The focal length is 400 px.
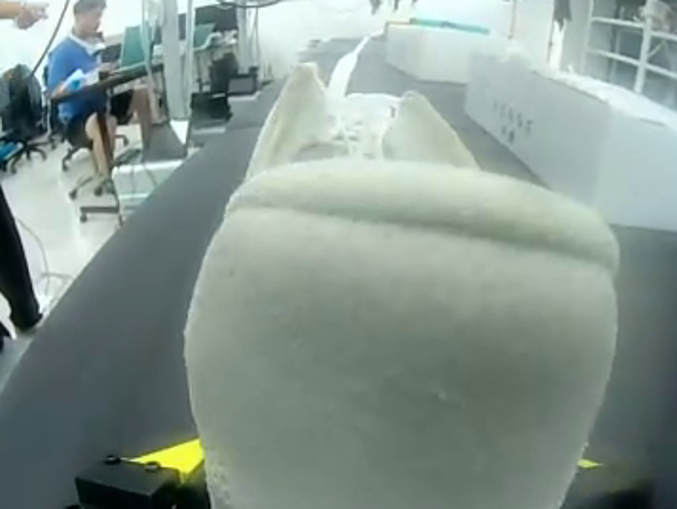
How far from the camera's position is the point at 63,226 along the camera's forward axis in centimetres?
193.7

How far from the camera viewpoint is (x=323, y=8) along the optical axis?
11.321ft

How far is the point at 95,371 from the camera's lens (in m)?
0.160

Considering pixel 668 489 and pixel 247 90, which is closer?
pixel 668 489

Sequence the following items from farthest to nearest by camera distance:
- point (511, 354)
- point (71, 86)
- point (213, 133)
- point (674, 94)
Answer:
point (674, 94) > point (213, 133) > point (71, 86) > point (511, 354)

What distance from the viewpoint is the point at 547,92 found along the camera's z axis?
333mm

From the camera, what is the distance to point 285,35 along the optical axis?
3.597 m

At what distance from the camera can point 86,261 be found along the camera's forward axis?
1625mm

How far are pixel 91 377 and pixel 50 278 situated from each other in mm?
1839

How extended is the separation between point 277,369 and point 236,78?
3407 mm

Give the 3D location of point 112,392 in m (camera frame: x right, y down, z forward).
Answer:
(-0.102, 0.058, 0.150)

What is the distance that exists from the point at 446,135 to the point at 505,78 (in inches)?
16.12

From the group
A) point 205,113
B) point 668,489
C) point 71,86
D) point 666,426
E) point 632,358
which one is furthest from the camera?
point 205,113

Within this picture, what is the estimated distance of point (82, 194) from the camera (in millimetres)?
2298

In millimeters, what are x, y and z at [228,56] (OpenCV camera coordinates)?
(-1105, -1964, 3515)

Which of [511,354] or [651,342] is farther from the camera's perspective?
[651,342]

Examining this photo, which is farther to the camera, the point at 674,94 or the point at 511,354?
the point at 674,94

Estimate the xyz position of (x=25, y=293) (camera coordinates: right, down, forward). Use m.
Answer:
(-1.121, 0.103, 1.103)

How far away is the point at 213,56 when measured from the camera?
353.2 centimetres

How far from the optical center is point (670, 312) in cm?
18.9

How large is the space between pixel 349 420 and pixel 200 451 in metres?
0.063

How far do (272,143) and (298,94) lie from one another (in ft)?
0.057

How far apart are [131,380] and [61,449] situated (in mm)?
47
